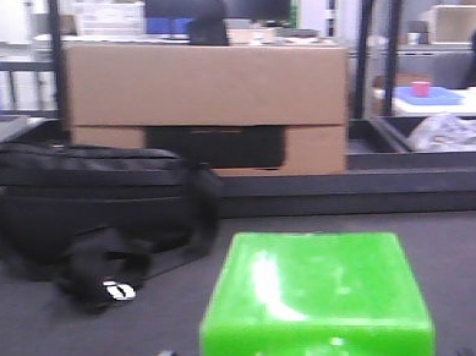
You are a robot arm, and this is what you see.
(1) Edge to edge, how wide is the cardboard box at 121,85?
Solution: 12.0 cm
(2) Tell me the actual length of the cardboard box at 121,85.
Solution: 43.7 cm
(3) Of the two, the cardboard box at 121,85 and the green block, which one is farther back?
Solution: the cardboard box
